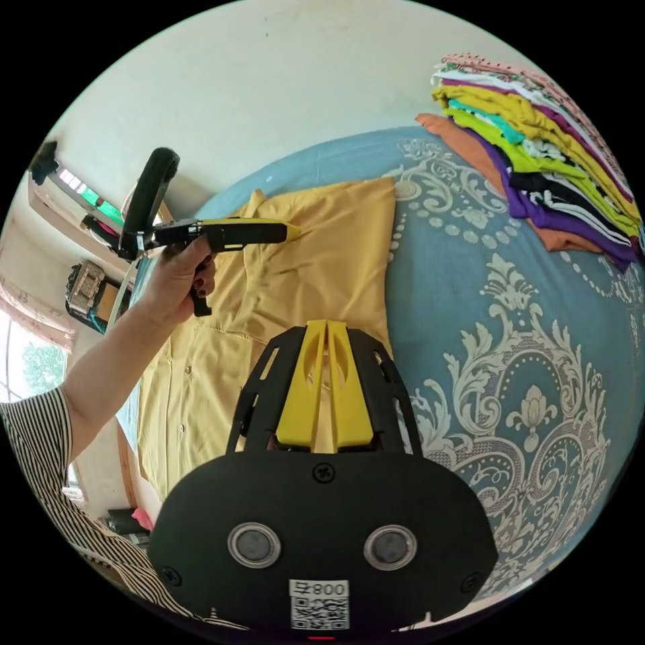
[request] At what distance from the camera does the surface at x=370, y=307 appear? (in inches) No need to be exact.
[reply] 7 in
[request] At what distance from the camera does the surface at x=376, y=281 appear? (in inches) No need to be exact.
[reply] 7 in
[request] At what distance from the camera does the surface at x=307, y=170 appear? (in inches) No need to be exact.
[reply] 15 in
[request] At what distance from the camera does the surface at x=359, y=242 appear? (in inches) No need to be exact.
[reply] 9 in
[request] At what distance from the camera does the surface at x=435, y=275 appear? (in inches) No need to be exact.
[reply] 7 in
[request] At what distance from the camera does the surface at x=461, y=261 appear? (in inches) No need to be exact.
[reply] 7 in
